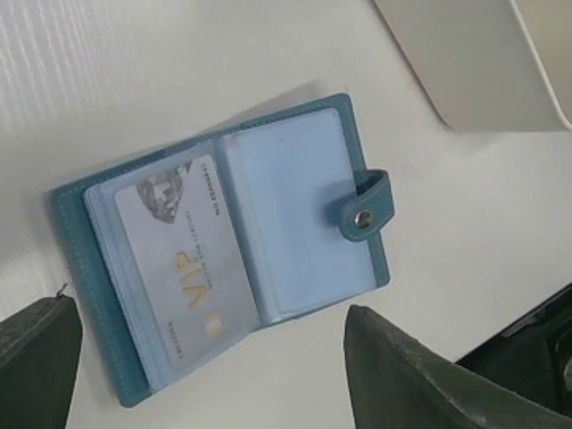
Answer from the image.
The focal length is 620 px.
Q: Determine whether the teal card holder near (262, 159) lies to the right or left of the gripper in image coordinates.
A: Right.
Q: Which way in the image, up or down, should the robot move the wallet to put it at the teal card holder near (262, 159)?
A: Up.
